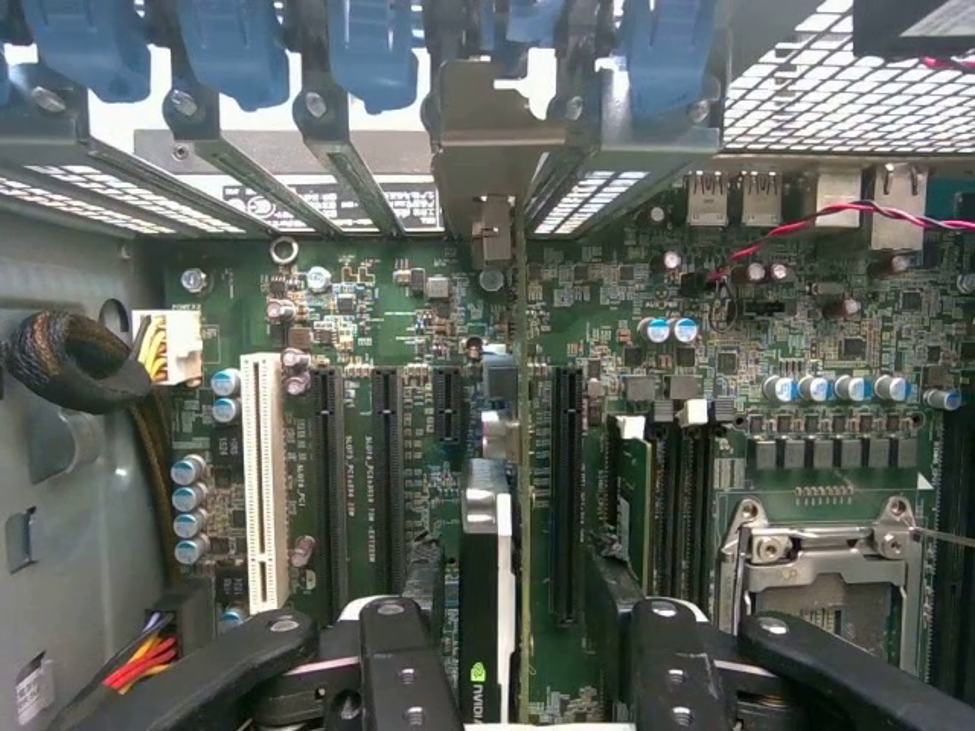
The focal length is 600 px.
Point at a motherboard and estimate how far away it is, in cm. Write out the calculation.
Location: (686, 404)
Edge pixels: (175, 490), (938, 445)
Apparent span = √((938 − 175)² + (490 − 445)²) = 764 px
Actual span ≈ 27.0 cm
Distance from the camera = focal length × actual span / apparent span = 600 × 27.0 / 764 = 21.2 cm
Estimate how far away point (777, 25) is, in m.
0.095
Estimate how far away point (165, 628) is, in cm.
18.5
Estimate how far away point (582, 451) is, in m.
0.209
